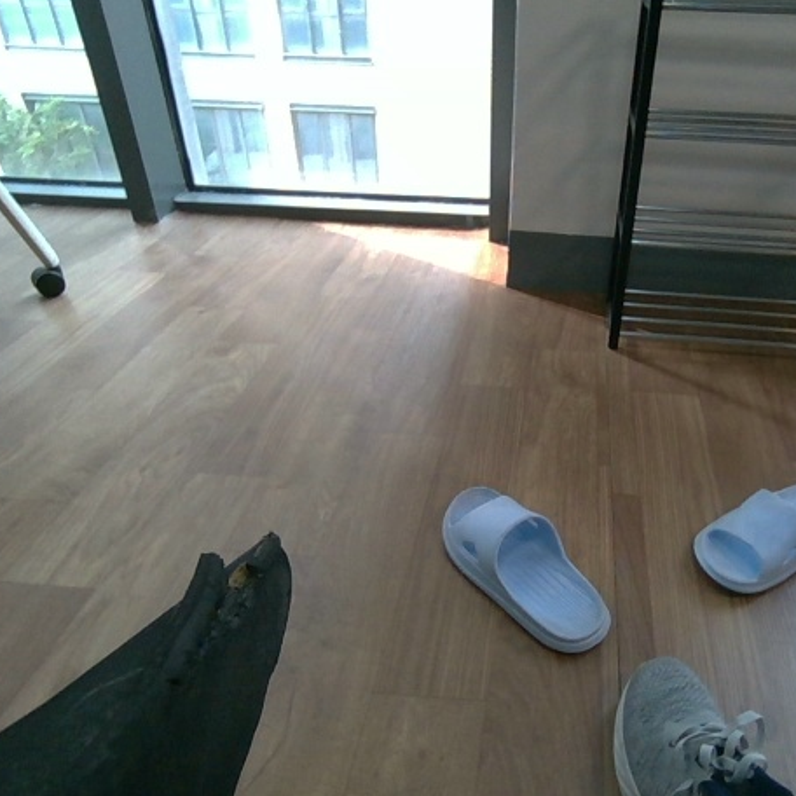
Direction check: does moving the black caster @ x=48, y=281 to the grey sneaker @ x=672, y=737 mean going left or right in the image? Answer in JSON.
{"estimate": "right"}
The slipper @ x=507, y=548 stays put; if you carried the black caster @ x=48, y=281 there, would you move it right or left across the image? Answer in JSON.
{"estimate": "right"}
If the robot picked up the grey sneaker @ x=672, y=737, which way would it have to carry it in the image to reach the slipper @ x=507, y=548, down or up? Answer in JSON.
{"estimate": "up"}
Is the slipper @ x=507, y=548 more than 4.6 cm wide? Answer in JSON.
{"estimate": true}
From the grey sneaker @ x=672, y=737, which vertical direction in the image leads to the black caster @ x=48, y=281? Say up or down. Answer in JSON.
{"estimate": "up"}
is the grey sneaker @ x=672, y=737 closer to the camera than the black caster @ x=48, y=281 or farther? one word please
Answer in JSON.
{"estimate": "closer"}
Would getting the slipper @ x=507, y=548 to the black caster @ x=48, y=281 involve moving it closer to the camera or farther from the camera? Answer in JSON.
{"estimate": "farther"}
